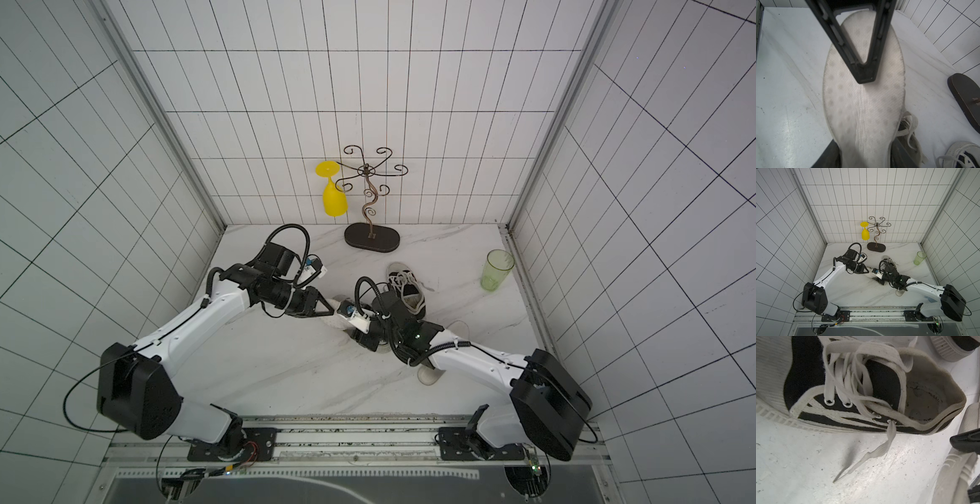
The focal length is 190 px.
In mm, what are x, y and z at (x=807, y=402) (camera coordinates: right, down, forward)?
(-47, -14, 186)

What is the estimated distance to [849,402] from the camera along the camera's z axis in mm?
185

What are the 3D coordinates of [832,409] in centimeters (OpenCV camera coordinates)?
(-2.9, -0.9, 19.0)

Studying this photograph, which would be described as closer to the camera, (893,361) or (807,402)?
(893,361)

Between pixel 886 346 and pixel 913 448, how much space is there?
178 millimetres

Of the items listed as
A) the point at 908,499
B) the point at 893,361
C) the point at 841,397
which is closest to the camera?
the point at 893,361

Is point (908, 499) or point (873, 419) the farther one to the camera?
point (908, 499)

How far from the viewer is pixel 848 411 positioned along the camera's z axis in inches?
7.47

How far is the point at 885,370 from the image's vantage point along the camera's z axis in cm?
16.4

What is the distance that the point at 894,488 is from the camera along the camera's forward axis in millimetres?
278

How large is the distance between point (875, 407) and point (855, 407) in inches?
0.99

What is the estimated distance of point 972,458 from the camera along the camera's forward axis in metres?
0.10

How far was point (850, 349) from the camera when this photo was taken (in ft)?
0.52

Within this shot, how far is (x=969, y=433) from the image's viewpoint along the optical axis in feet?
0.44

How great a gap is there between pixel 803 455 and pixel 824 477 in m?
0.03

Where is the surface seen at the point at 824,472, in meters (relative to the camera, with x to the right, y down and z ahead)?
(-0.045, 0.055, 0.239)

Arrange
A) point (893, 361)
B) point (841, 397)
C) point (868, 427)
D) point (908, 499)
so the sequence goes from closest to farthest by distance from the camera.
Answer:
1. point (893, 361)
2. point (841, 397)
3. point (868, 427)
4. point (908, 499)

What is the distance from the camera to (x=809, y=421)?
0.639 feet

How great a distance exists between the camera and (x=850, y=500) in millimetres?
253

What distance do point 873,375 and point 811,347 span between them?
0.181 ft

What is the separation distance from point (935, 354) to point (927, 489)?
21.0 cm

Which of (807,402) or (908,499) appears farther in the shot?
(908,499)

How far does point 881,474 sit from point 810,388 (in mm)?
143
